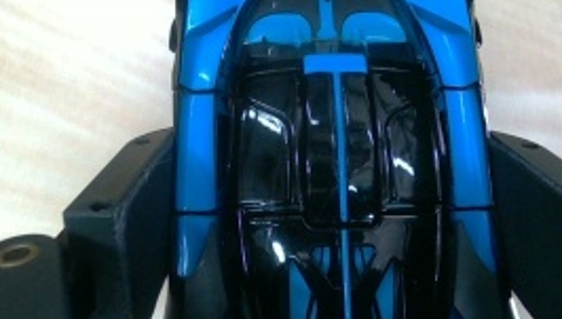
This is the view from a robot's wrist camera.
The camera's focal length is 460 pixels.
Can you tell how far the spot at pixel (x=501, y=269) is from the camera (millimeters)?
79 millimeters
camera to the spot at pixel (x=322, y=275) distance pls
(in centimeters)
7.7 centimeters
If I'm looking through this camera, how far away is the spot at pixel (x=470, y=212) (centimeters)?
8.0 centimeters
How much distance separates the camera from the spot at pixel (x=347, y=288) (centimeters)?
7.6 centimeters
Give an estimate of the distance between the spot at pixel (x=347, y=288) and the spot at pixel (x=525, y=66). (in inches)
4.8 inches
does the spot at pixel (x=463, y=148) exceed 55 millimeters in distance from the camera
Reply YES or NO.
YES
